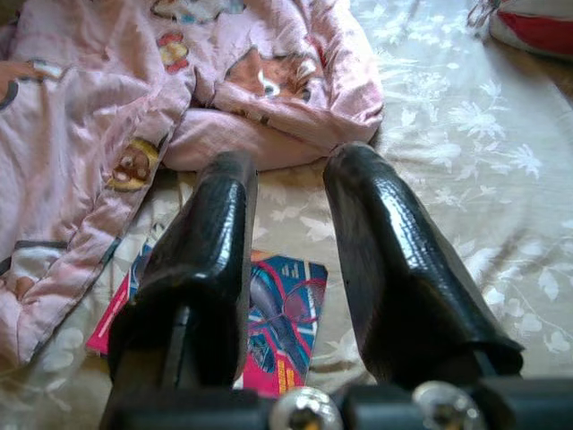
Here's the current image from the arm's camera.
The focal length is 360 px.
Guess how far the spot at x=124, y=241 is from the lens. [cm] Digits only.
42

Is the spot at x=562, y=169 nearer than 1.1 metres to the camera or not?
yes

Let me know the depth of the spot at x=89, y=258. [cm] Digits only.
39

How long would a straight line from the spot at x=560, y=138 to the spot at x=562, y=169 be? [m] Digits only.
0.08

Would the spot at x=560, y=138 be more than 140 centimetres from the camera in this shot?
no

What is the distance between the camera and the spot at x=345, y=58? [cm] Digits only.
60

